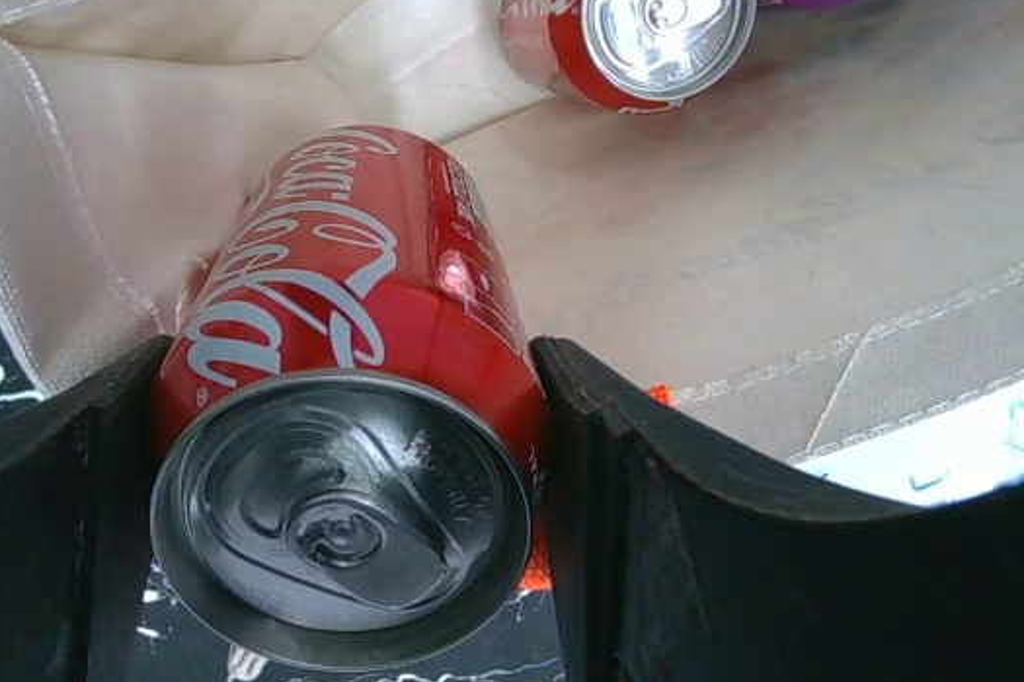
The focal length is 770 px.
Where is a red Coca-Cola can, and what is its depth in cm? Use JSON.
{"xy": [627, 16], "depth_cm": 23.3}
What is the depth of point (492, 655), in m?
0.434
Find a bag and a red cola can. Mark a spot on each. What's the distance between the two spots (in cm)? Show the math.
Bag: at (800, 240), depth ≈ 19.8 cm
Red cola can: at (350, 412), depth ≈ 10.1 cm
Gap in the image plane ≈ 11.3 cm
Depth gap = 19.8 − 10.1 = 9.7 cm
Distance = √(gap in the image plane² + depth gap²) = √(11.3² + 9.7²) = 14.9 cm
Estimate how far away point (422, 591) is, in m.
0.109
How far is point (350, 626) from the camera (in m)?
0.113
